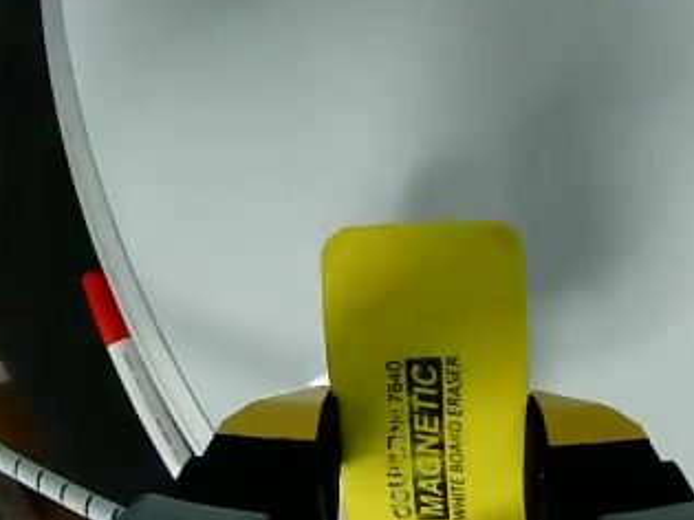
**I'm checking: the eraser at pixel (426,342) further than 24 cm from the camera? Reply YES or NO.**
NO

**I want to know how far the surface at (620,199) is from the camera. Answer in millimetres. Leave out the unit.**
174

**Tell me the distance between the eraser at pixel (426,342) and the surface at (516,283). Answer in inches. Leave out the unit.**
0.9

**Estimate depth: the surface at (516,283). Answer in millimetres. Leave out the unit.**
98

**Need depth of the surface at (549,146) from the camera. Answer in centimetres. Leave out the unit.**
17.9

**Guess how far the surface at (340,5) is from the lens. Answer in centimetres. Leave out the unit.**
19.5

